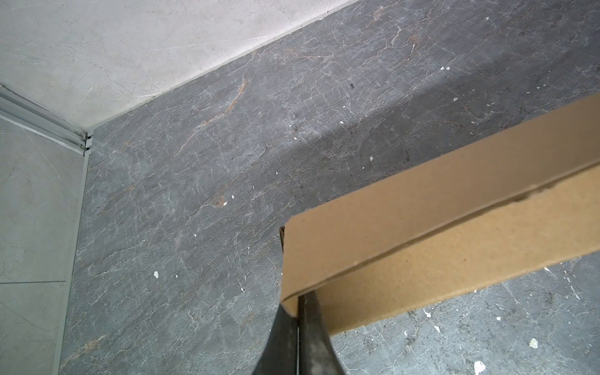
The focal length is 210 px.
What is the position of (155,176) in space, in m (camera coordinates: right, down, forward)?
(-0.236, -0.005, 0.344)

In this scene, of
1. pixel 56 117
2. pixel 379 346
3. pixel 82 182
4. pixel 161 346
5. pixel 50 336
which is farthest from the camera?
pixel 56 117

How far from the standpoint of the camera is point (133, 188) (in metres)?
0.347

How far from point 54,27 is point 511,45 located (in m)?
0.659

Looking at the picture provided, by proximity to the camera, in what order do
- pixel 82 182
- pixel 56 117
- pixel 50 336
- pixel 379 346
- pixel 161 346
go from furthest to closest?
pixel 56 117, pixel 82 182, pixel 50 336, pixel 161 346, pixel 379 346

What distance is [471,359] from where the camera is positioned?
0.188 meters

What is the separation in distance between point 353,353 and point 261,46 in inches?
17.72

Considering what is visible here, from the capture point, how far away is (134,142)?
384 mm

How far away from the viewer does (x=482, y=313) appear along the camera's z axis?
196 mm

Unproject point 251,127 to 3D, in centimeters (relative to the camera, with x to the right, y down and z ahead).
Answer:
(-7.5, -7.7, 33.0)

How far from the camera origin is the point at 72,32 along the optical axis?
0.331 metres

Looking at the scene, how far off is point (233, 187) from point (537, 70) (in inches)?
16.31

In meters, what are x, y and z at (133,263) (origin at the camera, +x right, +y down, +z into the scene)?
(-0.239, 0.113, 0.301)

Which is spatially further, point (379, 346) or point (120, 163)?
point (120, 163)

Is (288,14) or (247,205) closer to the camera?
(247,205)

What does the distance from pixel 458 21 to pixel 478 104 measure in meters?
0.138

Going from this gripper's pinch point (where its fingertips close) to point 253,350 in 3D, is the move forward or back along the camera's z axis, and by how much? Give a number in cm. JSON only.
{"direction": "forward", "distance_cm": 13.5}

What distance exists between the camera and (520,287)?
19.6cm

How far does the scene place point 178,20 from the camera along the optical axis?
0.369 m

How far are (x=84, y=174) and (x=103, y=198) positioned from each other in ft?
0.274

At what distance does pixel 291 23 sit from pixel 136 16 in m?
0.259

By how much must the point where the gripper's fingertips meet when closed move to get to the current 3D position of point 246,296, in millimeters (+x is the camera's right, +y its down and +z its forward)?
(-63, 80, 155)

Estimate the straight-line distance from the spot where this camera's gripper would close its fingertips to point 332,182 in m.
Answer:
0.186

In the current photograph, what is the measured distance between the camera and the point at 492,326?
19.2 cm

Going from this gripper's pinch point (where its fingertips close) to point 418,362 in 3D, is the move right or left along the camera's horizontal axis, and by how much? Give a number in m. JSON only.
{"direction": "right", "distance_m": 0.111}

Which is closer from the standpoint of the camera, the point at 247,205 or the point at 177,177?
the point at 247,205

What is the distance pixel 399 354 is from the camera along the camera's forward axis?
0.658 feet
